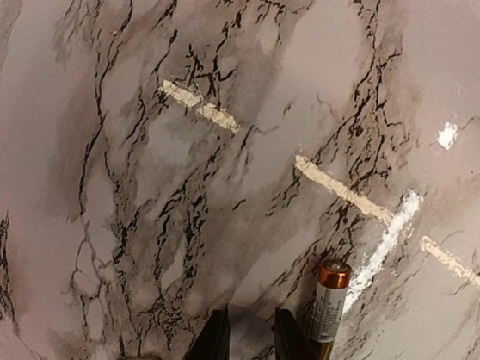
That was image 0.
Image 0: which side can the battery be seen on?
Right
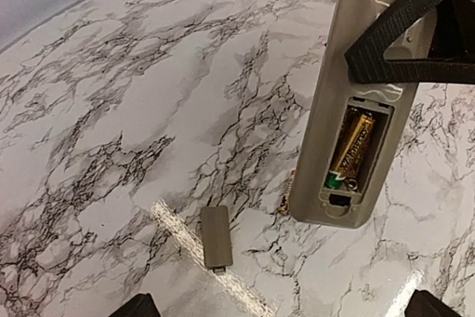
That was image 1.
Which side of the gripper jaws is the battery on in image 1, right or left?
Right
